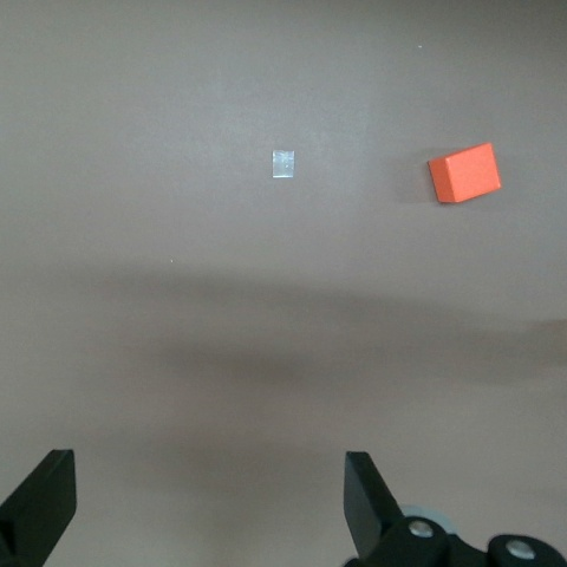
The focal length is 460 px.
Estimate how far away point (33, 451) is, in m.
0.612
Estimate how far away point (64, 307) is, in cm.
56.9
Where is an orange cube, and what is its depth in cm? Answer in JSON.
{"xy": [466, 174], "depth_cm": 48.1}
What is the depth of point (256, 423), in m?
0.591
